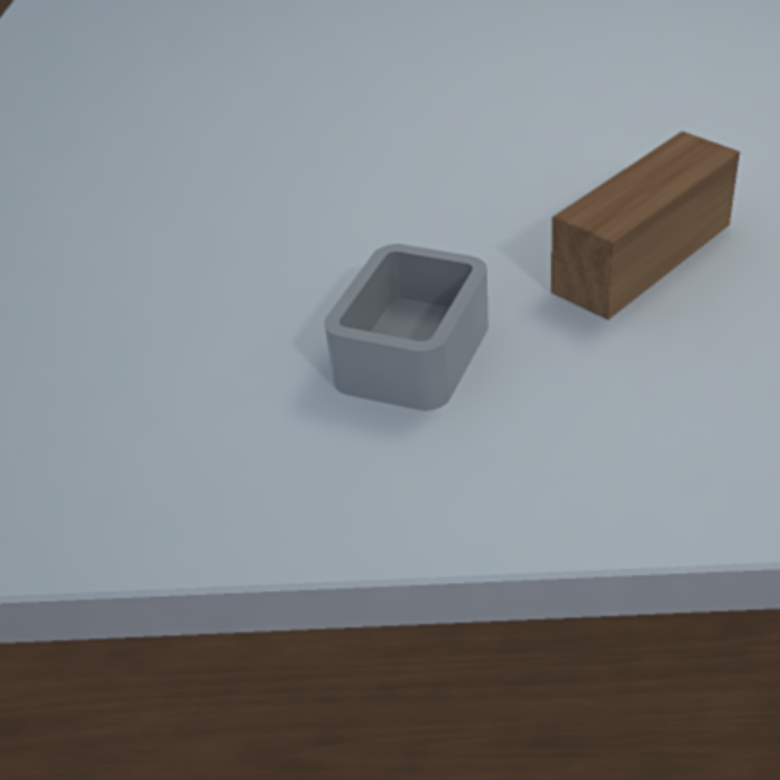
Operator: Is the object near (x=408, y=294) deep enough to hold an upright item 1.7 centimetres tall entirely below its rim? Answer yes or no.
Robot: Yes.
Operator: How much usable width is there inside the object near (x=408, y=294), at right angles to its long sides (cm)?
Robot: 4.7 centimetres.
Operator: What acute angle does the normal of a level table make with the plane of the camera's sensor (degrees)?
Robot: 41°.
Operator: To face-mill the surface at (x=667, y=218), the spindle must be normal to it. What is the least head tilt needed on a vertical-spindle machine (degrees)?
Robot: 90°.
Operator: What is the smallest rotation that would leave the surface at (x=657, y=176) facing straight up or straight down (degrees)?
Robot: 0°.
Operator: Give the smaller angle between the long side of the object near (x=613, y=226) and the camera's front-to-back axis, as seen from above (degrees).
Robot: 49°.
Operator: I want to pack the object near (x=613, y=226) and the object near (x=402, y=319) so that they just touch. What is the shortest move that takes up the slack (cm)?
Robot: 4.1 centimetres.
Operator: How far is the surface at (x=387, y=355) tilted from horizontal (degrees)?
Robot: 89°.
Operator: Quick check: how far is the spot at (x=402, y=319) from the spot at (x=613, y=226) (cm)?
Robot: 11.8 centimetres.
